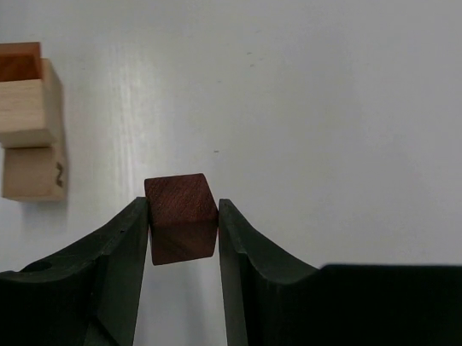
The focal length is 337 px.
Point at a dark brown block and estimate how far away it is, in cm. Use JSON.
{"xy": [182, 230], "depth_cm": 14.2}
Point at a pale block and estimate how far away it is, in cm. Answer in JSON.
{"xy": [20, 113], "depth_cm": 18.0}
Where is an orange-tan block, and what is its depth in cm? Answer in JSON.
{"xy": [11, 61], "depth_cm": 19.8}
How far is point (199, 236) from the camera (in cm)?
14.6
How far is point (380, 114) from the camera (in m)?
0.305
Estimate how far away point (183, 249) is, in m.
0.150
